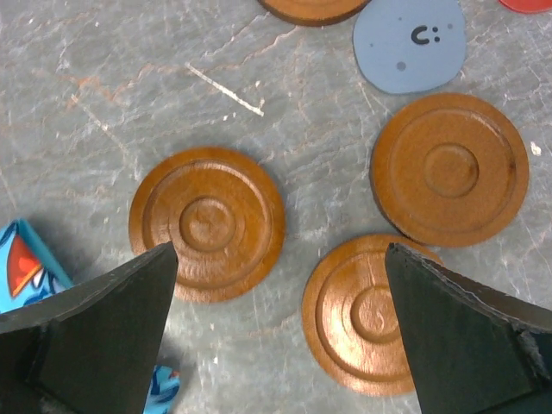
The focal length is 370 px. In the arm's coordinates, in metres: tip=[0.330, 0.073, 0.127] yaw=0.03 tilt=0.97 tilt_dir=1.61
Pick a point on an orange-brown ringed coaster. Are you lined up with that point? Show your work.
Orange-brown ringed coaster: at (350, 318)
Going straight down, the gripper lands at: (283, 245)
Offset right in the picture ≈ 0.047 m
Offset up in the picture ≈ -0.050 m
Picture right, in the arm's axes = (cos(yaw), sin(yaw)) = (cos(0.03), sin(0.03)) = (1.000, 0.030)
Picture up, in the arm's axes = (-sin(yaw), cos(yaw)) = (-0.030, 1.000)
Move = offset right · picture right + offset up · picture up = 0.047 · (1.000, 0.030) + (-0.050) · (-0.030, 1.000) = (0.049, -0.049) m
Goal = tip + move = (0.330, 0.073) + (0.049, -0.049) = (0.379, 0.024) m
Length of the move = √(0.049² + (-0.049)²) = 0.069 m
Lined up (within 0.02 m)? 0.069 ≥ 0.02, so no
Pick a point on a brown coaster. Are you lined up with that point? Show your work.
Brown coaster: at (208, 203)
Going straight down, the gripper lands at: (283, 245)
Offset right in the picture ≈ -0.053 m
Offset up in the picture ≈ 0.030 m
Picture right, in the arm's axes = (cos(yaw), sin(yaw)) = (cos(0.03), sin(0.03)) = (1.000, 0.030)
Picture up, in the arm's axes = (-sin(yaw), cos(yaw)) = (-0.030, 1.000)
Move = offset right · picture right + offset up · picture up = -0.053 · (1.000, 0.030) + 0.030 · (-0.030, 1.000) = (-0.054, 0.028) m
Goal = tip + move = (0.330, 0.073) + (-0.054, 0.028) = (0.276, 0.101) m
Length of the move = √((-0.054)² + 0.028²) = 0.061 m
Lined up (within 0.02 m)? 0.061 ≥ 0.02, so no
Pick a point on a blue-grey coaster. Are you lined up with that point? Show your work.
Blue-grey coaster: at (408, 30)
Going straight down, the gripper lands at: (283, 245)
Offset right in the picture ≈ 0.092 m
Offset up in the picture ≈ 0.157 m
Picture right, in the arm's axes = (cos(yaw), sin(yaw)) = (cos(0.03), sin(0.03)) = (1.000, 0.030)
Picture up, in the arm's axes = (-sin(yaw), cos(yaw)) = (-0.030, 1.000)
Move = offset right · picture right + offset up · picture up = 0.092 · (1.000, 0.030) + 0.157 · (-0.030, 1.000) = (0.087, 0.160) m
Goal = tip + move = (0.330, 0.073) + (0.087, 0.160) = (0.417, 0.233) m
Length of the move = √(0.087² + 0.160²) = 0.182 m
Lined up (within 0.02 m)? 0.182 ≥ 0.02, so no
